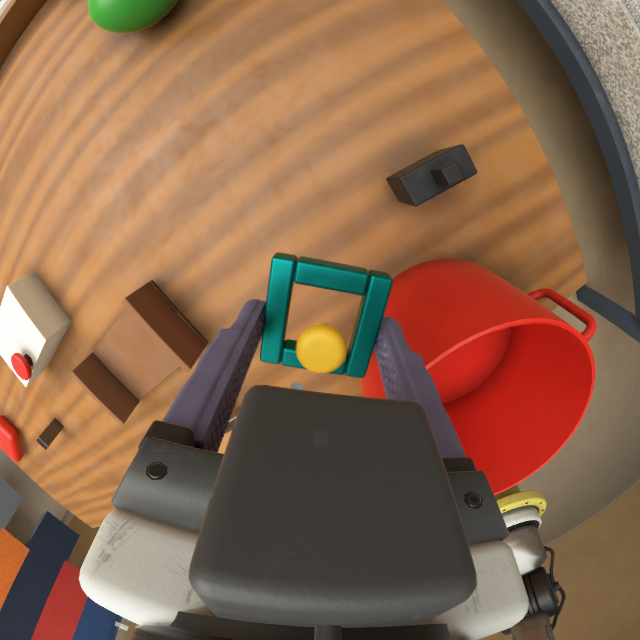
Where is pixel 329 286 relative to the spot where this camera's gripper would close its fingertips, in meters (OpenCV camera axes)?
(0.004, -0.017, -0.022)

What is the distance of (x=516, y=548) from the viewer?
0.960 ft

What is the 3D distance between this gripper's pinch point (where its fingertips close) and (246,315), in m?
0.044

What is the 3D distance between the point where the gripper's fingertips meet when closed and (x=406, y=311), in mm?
117

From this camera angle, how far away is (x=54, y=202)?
0.296 m

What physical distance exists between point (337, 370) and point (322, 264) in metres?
0.059

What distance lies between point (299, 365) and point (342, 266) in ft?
0.192

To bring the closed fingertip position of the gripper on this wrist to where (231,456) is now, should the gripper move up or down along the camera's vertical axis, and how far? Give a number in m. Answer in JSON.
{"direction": "down", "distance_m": 0.016}

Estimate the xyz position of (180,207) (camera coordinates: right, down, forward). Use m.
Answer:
(-0.158, -0.127, 0.308)

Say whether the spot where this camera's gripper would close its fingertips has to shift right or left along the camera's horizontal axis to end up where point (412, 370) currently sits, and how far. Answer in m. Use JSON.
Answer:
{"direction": "right", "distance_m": 0.036}

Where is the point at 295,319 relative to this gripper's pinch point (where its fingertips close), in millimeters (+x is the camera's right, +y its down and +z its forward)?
(-30, -2, 196)

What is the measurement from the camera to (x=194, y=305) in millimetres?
360

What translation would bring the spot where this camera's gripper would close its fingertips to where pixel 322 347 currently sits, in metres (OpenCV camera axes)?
(0.000, 0.010, -0.042)

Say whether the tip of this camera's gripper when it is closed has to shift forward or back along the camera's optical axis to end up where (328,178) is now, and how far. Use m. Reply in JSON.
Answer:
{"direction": "forward", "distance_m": 0.127}

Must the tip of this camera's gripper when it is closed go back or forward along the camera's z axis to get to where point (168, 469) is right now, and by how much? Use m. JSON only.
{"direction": "back", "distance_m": 0.116}

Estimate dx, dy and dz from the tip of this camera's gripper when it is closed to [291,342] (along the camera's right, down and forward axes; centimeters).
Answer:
(-1.6, 1.1, 0.0)

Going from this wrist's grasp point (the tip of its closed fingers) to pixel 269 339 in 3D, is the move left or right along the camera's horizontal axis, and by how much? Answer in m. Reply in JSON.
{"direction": "left", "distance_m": 0.027}

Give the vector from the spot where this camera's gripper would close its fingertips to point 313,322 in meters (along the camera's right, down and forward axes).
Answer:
(-0.008, 0.002, 0.197)

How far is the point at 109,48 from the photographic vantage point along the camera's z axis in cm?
21.1

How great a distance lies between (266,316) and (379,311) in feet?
0.187
